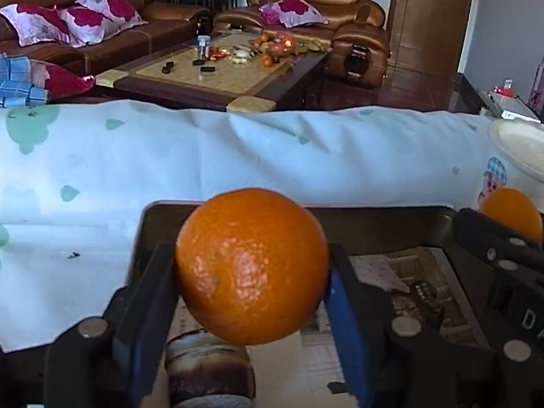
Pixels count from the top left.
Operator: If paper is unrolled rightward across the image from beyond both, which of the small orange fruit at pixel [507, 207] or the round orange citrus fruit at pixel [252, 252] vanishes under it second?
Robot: the small orange fruit
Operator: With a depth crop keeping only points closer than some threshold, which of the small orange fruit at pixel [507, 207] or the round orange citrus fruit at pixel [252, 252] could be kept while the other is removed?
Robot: the round orange citrus fruit
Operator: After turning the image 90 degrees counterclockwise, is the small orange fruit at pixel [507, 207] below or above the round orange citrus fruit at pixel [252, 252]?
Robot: above
